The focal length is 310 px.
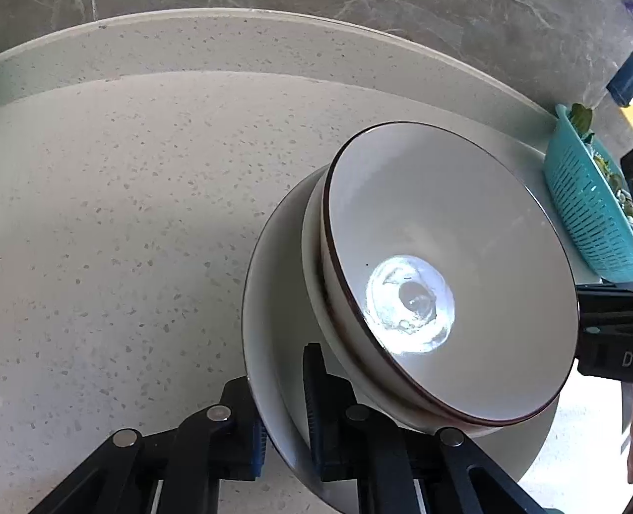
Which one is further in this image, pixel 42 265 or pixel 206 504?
pixel 42 265

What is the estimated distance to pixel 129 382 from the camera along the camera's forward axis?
113 mm

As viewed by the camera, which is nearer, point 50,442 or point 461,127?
point 50,442

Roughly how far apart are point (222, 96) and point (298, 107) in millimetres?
61

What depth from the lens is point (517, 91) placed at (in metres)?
0.246

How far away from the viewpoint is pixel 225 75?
0.223 meters

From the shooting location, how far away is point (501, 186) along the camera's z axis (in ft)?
0.380

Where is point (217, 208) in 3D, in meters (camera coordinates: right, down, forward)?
(-0.056, -0.028, 0.165)

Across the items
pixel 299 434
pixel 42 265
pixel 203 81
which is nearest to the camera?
pixel 299 434

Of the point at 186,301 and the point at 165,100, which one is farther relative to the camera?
the point at 165,100

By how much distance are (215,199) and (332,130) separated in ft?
0.356

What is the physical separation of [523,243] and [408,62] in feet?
0.649

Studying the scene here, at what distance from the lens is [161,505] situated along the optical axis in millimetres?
39

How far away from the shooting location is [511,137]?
309 millimetres

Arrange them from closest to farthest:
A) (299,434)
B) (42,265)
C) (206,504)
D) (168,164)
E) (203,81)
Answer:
(206,504)
(299,434)
(42,265)
(168,164)
(203,81)

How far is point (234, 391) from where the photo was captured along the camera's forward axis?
0.275ft

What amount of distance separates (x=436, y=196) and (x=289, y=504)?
0.506ft

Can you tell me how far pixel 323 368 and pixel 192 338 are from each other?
0.074 meters

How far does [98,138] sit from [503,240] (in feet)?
0.839

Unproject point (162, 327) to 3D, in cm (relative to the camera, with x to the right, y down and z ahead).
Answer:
(-7.2, 3.3, 12.9)

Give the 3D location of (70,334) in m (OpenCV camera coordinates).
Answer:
(-0.121, 0.037, 0.112)

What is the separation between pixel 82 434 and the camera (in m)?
0.093

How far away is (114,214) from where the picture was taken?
146 mm
